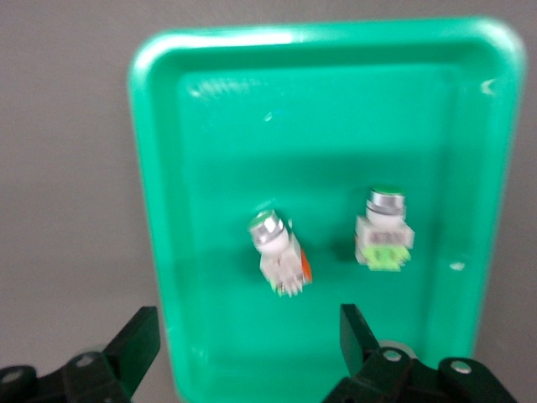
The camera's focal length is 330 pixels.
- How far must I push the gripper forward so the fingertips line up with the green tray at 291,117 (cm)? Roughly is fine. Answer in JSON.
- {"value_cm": 10}
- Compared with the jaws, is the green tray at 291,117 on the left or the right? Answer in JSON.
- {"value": "right"}
